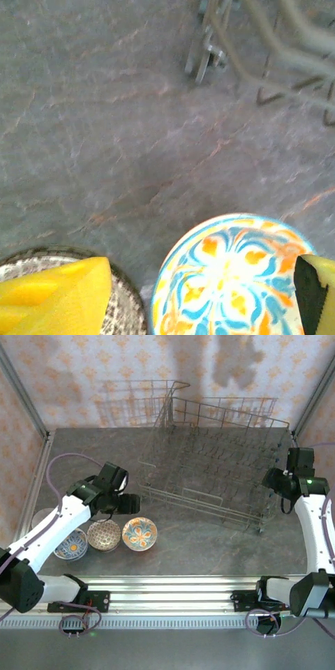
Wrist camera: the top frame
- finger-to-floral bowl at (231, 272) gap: 14.6 cm
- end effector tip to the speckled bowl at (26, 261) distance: 11.6 cm
